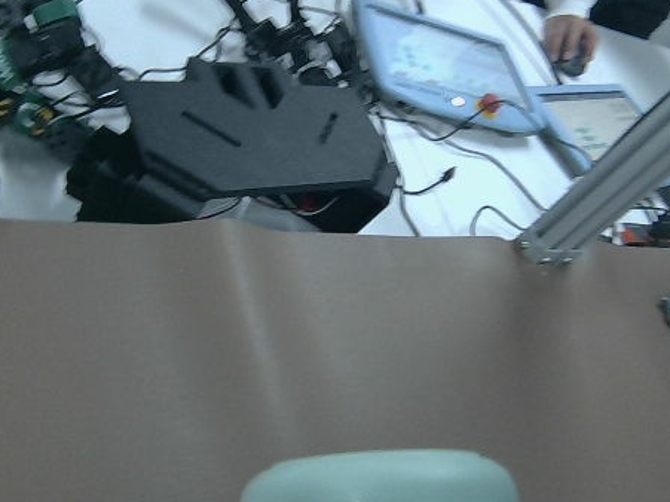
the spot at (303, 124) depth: 622 millimetres.
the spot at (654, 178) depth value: 611 millimetres.
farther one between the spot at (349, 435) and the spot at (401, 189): The spot at (401, 189).
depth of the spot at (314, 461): 140 millimetres.
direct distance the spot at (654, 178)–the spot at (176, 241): 417 millimetres.
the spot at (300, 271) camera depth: 548 millimetres.
